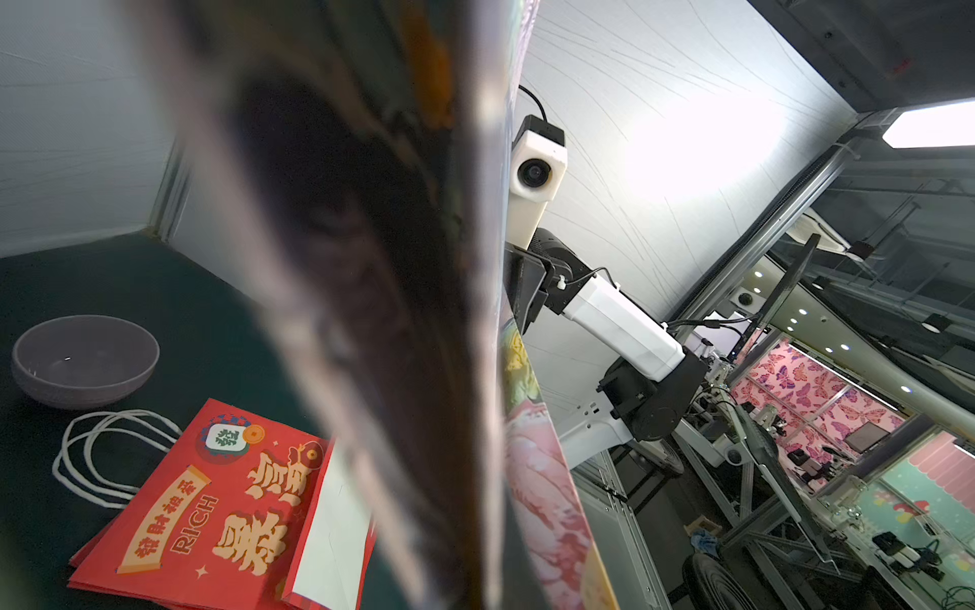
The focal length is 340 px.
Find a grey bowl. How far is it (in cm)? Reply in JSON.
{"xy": [84, 359], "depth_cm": 41.4}
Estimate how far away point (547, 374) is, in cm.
80.8
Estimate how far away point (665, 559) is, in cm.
128.3
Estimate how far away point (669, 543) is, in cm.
8.6
